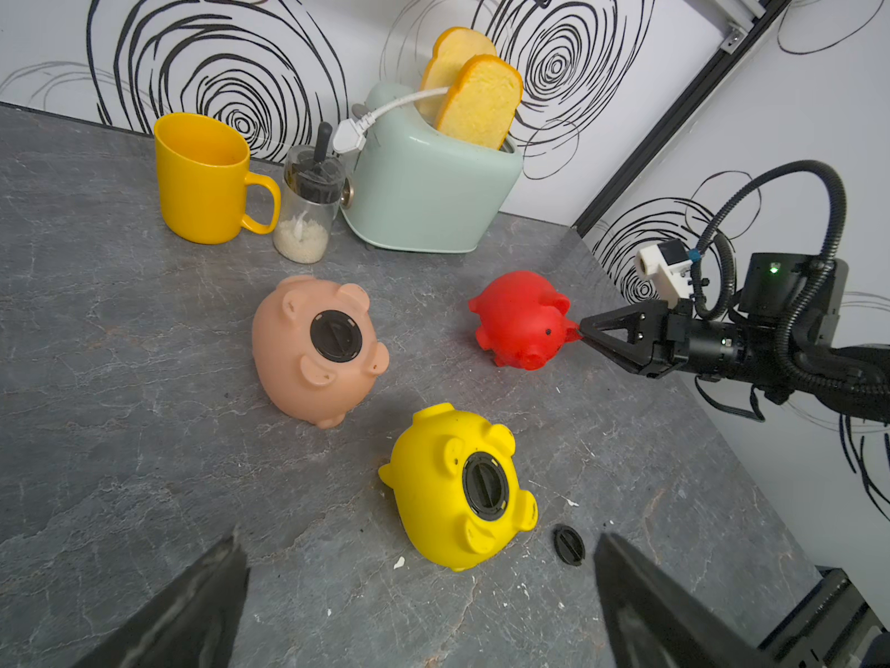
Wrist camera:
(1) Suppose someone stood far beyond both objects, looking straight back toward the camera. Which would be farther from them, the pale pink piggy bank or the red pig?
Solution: the pale pink piggy bank
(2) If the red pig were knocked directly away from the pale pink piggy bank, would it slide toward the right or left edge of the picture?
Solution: right
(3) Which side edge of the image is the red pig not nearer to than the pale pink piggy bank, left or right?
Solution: left
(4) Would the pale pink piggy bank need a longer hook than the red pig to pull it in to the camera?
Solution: no
